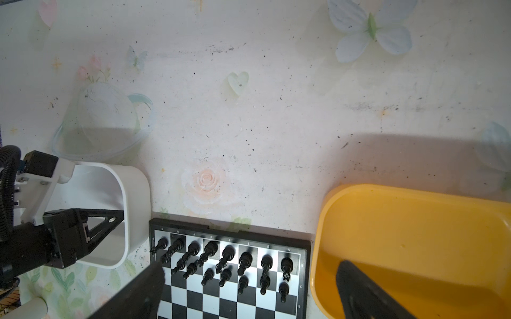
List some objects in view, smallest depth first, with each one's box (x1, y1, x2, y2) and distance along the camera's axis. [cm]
- yellow plastic bin: [310, 184, 511, 319], 23.5 cm
- black chess piece: [281, 257, 293, 282], 26.4 cm
- black chess piece: [261, 255, 273, 276], 27.0 cm
- black chess piece: [278, 282, 289, 303], 27.1 cm
- black chess piece: [259, 274, 270, 295], 27.6 cm
- black chess piece: [238, 252, 253, 276], 27.8 cm
- black chess piece: [216, 246, 235, 274], 28.4 cm
- black chess piece: [238, 276, 248, 295], 28.7 cm
- black chess piece: [219, 268, 232, 287], 29.1 cm
- black chess piece: [183, 241, 218, 279], 29.1 cm
- black chess piece: [201, 268, 215, 286], 29.9 cm
- black chess piece: [171, 241, 200, 274], 30.0 cm
- black chess piece: [160, 238, 184, 264], 30.7 cm
- black chess piece: [150, 237, 168, 254], 31.4 cm
- black and white chessboard: [149, 219, 310, 319], 32.5 cm
- white plastic container: [46, 162, 151, 269], 36.7 cm

